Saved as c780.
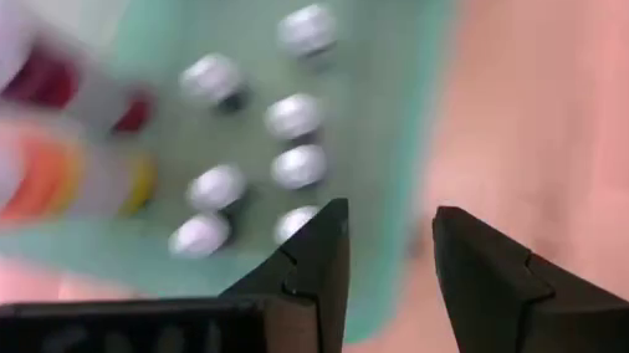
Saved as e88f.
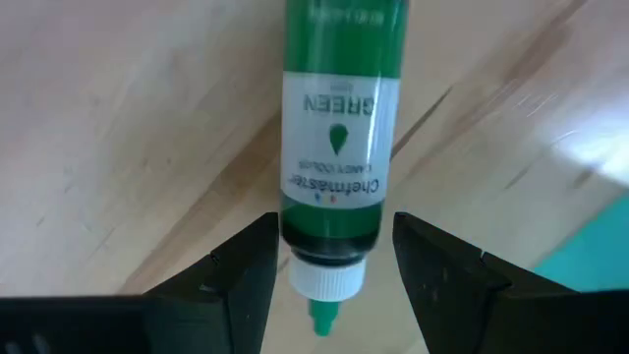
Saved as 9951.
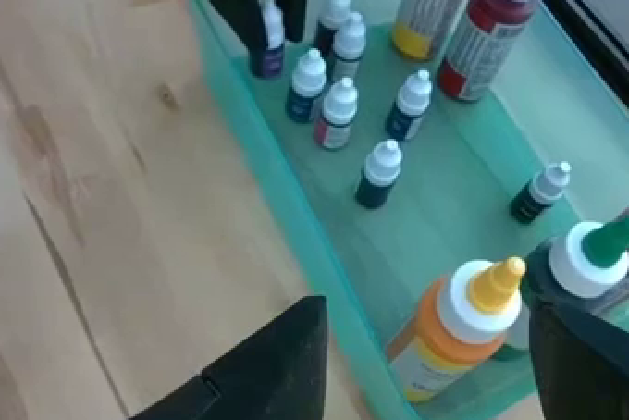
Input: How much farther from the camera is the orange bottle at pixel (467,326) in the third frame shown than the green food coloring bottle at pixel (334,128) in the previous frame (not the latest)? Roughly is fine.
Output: 116 mm.
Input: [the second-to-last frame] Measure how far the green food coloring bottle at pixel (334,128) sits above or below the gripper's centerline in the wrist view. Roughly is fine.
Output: Up: 38 mm.
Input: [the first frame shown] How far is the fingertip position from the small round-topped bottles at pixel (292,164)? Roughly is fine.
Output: Approximately 91 mm.
